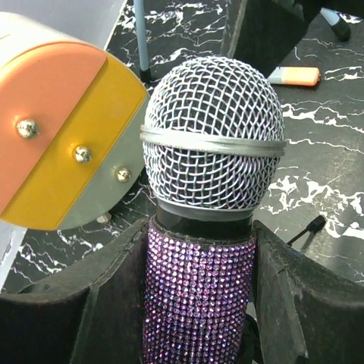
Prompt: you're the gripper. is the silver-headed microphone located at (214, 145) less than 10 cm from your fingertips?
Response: Yes.

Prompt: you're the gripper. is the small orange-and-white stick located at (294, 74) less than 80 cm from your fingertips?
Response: Yes.

